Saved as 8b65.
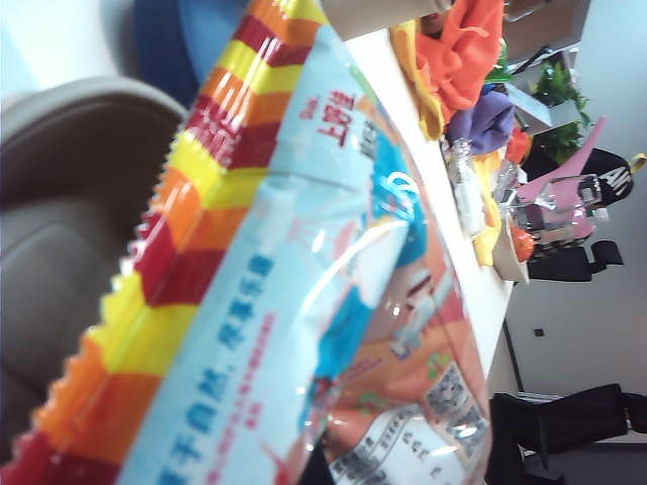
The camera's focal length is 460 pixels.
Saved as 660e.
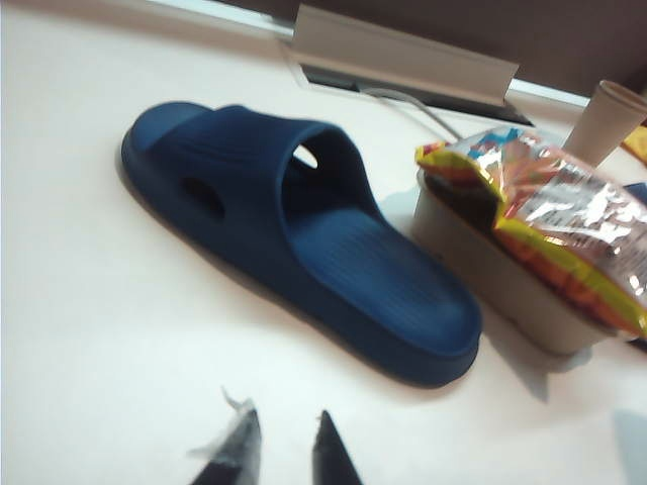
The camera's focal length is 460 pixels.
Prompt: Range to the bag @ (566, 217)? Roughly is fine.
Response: Relative to the camera, the bag @ (566, 217) sits at a depth of 0.3 m.

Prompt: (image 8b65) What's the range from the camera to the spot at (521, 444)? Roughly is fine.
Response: The spot at (521, 444) sits 2.2 m from the camera.

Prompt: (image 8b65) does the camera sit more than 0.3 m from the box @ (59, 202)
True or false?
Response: false

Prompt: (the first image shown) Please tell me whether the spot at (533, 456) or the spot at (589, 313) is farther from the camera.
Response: Comparing the spot at (589, 313) and the spot at (533, 456), the more distant object is the spot at (589, 313).

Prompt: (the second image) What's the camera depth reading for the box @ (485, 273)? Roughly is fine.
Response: The box @ (485, 273) lies at roughly 0.3 m from the camera.

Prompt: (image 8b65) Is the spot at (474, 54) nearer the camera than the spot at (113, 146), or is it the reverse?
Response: Of the spot at (474, 54) and the spot at (113, 146), the lower depth value goes to the spot at (113, 146).

